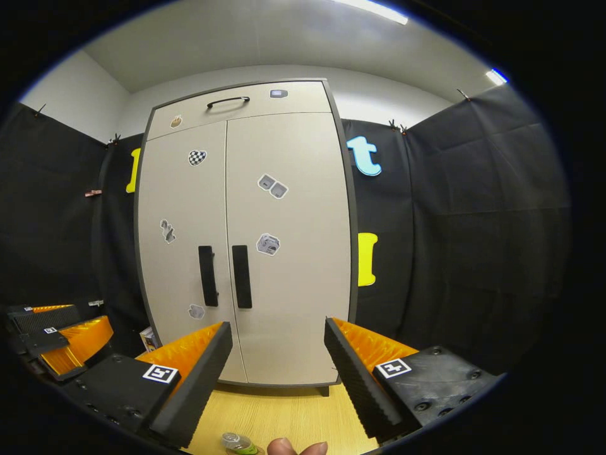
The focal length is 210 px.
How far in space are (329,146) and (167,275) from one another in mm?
495

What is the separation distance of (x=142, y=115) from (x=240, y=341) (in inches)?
66.32

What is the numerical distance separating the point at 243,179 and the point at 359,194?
31.86 inches

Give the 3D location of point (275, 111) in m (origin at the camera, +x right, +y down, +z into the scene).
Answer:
(-0.056, -0.327, 0.424)

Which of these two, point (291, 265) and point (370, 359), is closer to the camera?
point (370, 359)

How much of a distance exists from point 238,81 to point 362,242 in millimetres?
2114

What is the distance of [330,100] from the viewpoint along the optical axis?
427 mm

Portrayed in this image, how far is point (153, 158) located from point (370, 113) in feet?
4.601

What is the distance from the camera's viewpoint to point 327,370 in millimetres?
396

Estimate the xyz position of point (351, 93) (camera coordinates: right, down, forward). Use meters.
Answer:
(0.461, -1.264, 1.316)

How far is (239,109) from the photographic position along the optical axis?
0.422m

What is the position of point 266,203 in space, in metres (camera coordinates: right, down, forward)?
(-0.070, -0.053, 0.382)

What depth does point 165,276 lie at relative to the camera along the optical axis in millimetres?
380

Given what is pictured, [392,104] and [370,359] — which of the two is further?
[392,104]

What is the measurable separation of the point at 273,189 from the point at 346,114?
1.151m

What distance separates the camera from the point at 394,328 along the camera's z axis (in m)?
1.070

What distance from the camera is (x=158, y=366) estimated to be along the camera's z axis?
2.10 inches

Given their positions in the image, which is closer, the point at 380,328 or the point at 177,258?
the point at 177,258

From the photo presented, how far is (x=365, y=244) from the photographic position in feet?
3.460

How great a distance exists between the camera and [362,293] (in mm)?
1047

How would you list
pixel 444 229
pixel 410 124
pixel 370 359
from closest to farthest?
pixel 370 359 < pixel 444 229 < pixel 410 124

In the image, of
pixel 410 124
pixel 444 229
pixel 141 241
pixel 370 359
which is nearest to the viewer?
pixel 370 359

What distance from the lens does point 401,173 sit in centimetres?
110.2
